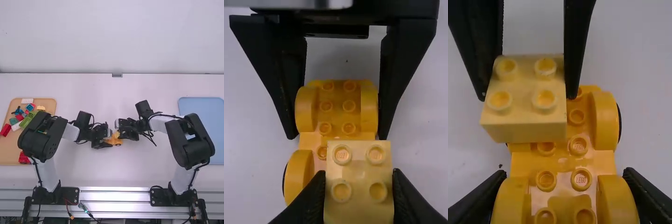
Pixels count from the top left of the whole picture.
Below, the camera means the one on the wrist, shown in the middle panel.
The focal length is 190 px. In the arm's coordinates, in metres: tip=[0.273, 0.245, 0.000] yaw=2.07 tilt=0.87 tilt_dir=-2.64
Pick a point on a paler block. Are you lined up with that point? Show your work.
Paler block: pixel (358, 160)
Spot straight below the gripper: (358, 180)
Gap right in the image: about 0.001 m
Gap up in the image: about 0.008 m
Image right, in the arm's axes = (cos(yaw), sin(yaw)) = (cos(2.07), sin(2.07)) = (-0.479, 0.878)
Image up, in the arm's axes = (-sin(yaw), cos(yaw)) = (-0.878, -0.479)
Move = gap right * image right + gap up * image up = 0.001 * (-0.479, 0.878) + 0.008 * (-0.878, -0.479) = (-0.008, -0.003) m
Goal = tip + move = (0.273, 0.245) + (-0.008, -0.003) = (0.265, 0.242) m
Length of the move = sqrt((-0.008)^2 + (-0.003)^2) = 0.009 m
Lined up (within 0.02 m)? 0.009 < 0.02, so yes
